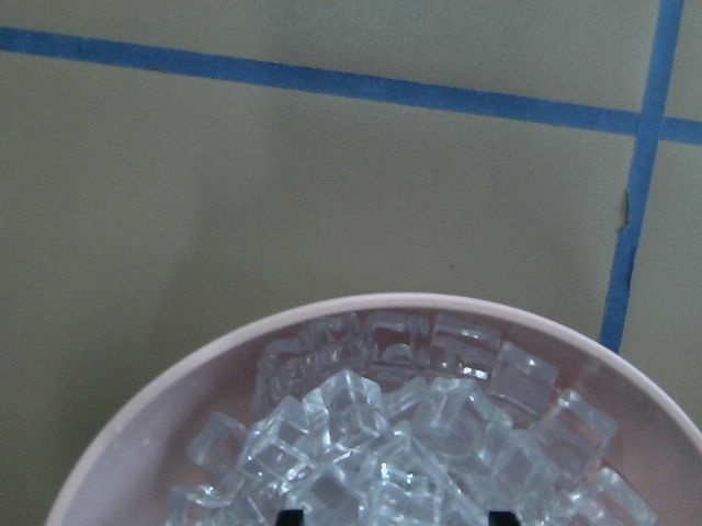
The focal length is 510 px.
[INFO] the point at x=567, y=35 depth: 22 cm
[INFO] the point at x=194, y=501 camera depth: 19 cm
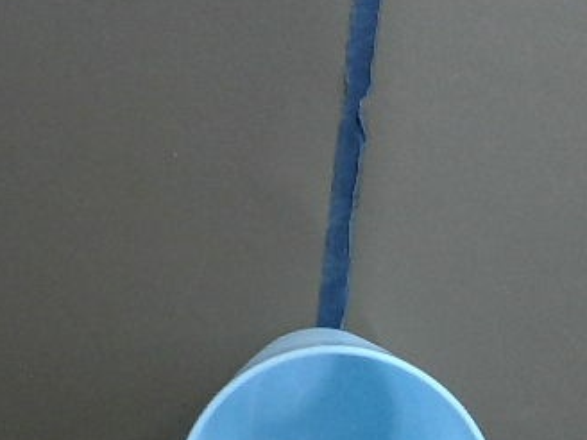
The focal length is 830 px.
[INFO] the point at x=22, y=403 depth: 28 cm
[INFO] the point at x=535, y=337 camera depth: 28 cm
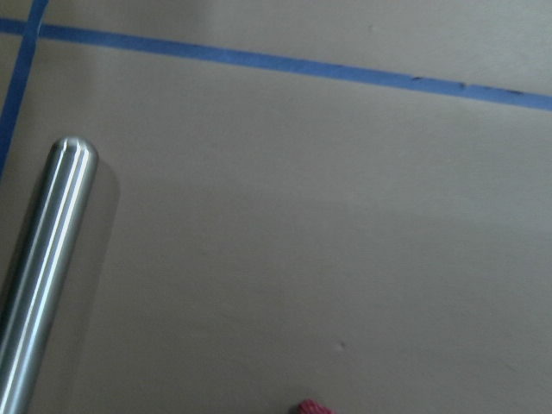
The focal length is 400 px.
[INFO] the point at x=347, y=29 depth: 26 cm
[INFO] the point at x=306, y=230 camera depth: 23 cm
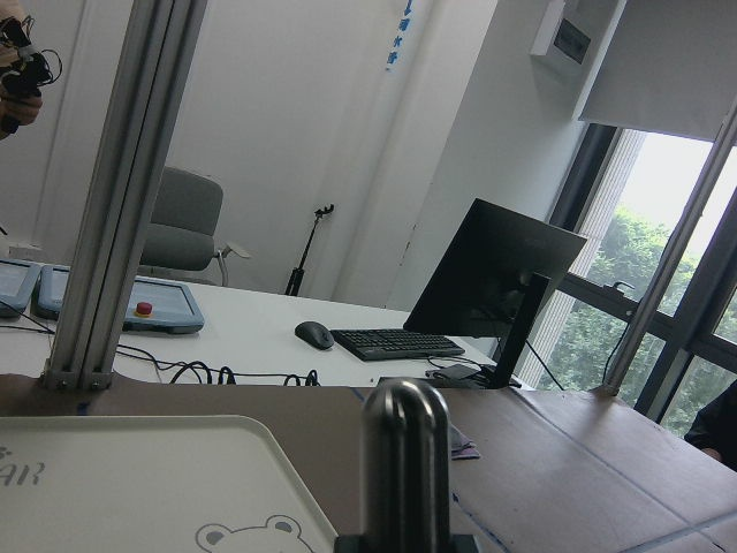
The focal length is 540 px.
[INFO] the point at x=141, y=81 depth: 53 cm
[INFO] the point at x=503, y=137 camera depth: 259 cm
